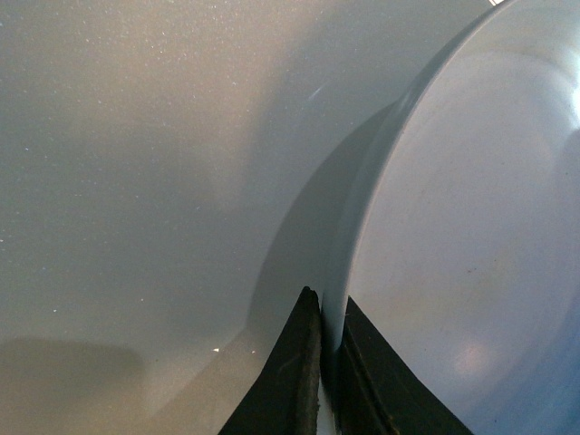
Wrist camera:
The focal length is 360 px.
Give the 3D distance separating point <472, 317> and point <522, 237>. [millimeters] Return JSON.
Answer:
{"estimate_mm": 39}
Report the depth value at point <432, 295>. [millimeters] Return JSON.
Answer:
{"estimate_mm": 124}
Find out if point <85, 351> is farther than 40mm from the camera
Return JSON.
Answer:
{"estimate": true}
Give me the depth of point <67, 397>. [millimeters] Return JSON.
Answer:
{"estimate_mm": 94}
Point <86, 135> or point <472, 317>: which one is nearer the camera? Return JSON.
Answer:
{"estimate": "point <86, 135>"}
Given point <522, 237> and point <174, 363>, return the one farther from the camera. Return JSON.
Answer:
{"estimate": "point <522, 237>"}
